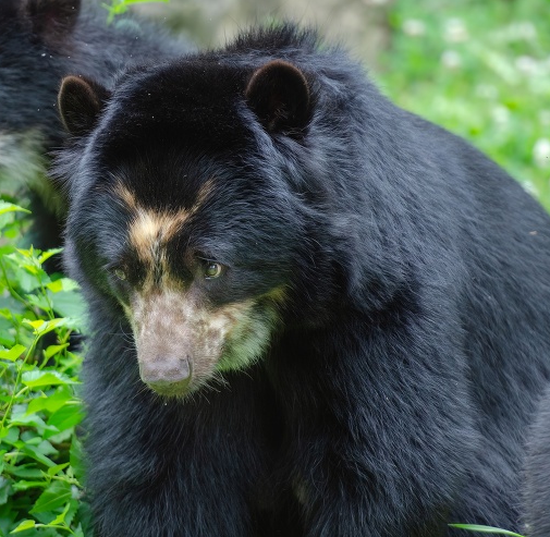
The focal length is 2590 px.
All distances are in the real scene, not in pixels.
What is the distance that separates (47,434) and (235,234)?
1.72 metres

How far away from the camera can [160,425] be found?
8.43 m

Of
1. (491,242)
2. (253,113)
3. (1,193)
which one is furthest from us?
(1,193)

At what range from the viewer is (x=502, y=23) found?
21.9 metres

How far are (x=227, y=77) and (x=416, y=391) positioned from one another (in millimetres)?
1184

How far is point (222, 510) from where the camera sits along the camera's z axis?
28.2 ft

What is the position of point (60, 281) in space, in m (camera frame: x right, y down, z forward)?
(-0.73, 0.04, 8.78)

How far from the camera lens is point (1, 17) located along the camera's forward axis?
40.5ft

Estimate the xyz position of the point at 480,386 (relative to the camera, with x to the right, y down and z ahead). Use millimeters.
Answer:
(729, 417, 9165)

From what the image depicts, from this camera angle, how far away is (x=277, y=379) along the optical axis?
27.4 feet

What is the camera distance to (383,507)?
8.16m

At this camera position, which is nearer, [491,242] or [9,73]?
[491,242]

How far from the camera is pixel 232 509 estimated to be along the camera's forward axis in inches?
340

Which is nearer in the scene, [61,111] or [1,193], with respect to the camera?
[61,111]

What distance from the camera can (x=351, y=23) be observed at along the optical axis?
2131cm

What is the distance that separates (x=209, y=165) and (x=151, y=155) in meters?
0.18

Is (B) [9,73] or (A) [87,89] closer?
(A) [87,89]

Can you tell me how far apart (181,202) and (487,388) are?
199 cm

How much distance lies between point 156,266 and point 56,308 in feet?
5.03

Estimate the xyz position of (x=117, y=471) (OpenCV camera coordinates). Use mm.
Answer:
(-524, 672, 8565)

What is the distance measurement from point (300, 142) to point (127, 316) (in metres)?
0.81

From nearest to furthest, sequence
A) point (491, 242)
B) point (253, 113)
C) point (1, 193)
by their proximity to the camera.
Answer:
1. point (253, 113)
2. point (491, 242)
3. point (1, 193)

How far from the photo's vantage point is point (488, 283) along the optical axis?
9270mm
